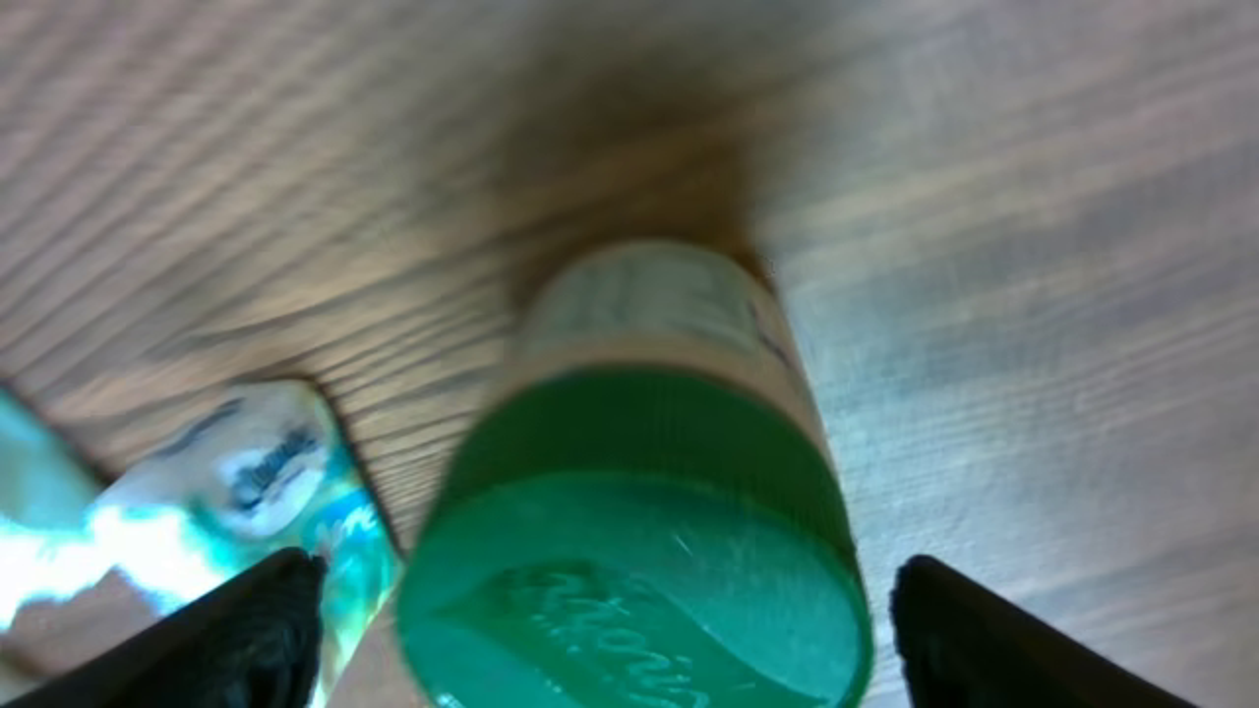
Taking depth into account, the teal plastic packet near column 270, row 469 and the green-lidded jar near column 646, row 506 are 113mm apart.
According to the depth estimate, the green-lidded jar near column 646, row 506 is 76mm from the camera.
